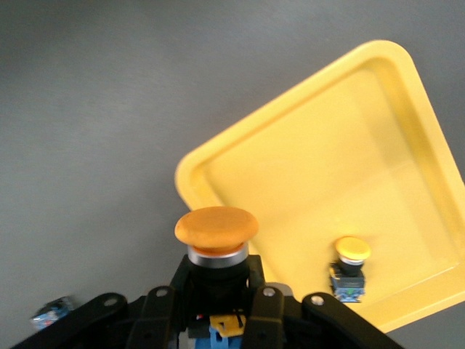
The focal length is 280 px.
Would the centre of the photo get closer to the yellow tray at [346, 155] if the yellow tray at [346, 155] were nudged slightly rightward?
no
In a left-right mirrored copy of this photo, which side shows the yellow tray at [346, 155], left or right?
left
